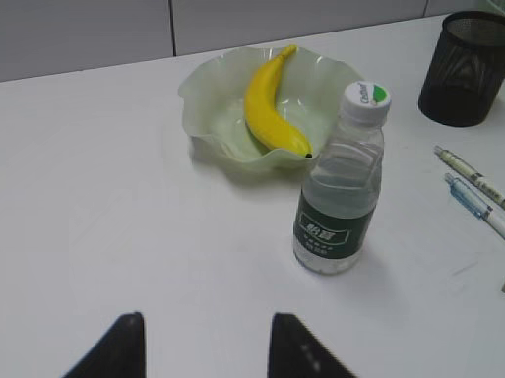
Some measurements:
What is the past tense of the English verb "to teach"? The past tense of "to teach" is "taught".
the bottle @ [339, 197] how wide 1.9in
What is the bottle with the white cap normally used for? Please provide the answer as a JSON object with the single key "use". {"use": "holding a drink"}
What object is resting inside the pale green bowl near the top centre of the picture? A banana
What's the distance to the bottle @ [339, 197] from the camera position? 13.2in
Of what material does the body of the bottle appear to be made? The body of the bottle appears to be made of clear plastic.
